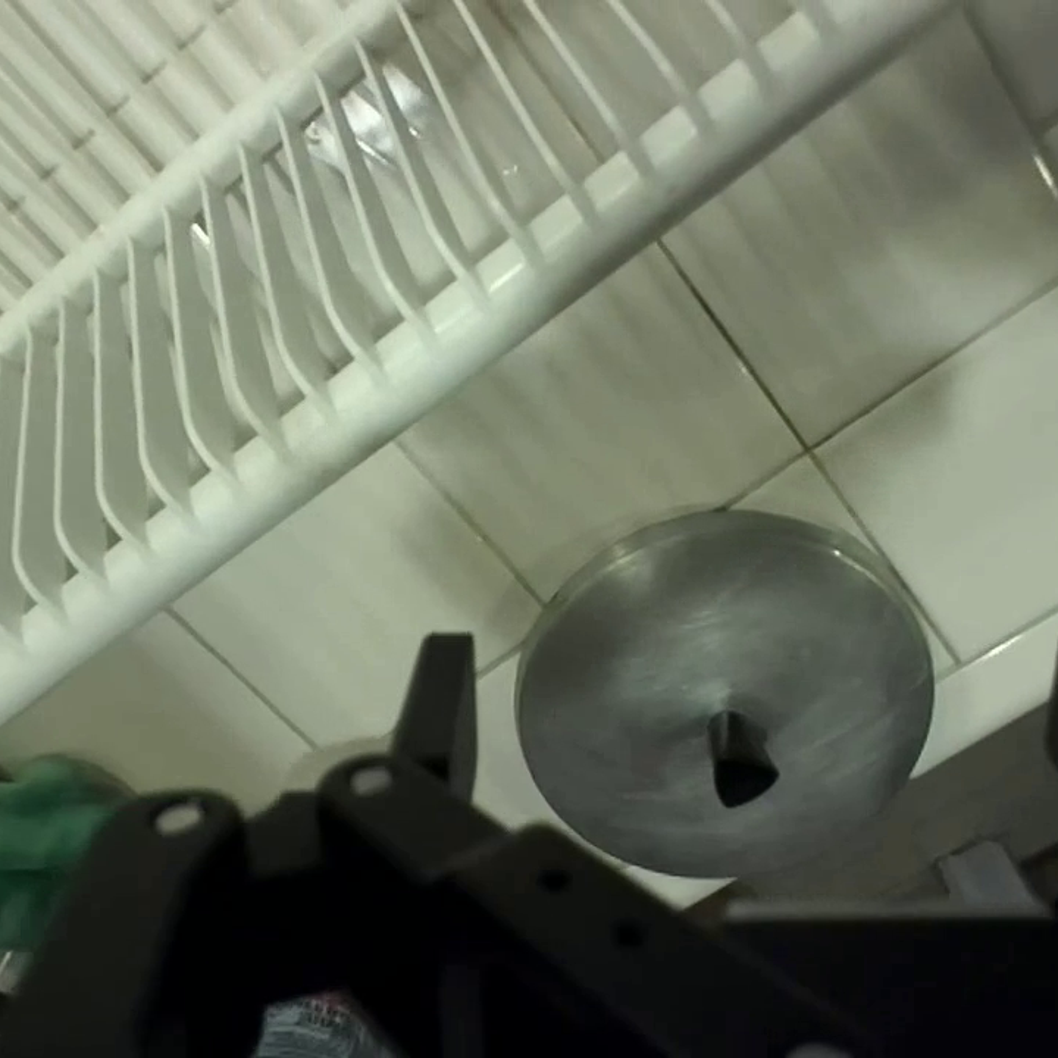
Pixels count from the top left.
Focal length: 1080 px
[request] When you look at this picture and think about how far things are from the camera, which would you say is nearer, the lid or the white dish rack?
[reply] It's the white dish rack.
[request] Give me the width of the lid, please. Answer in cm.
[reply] The lid: about 15.0 centimeters.
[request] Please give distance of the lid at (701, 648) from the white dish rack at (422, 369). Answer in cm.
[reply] About 17.2 centimeters, straight-line.
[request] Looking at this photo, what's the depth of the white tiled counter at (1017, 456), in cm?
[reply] It's 37.5 centimeters away.
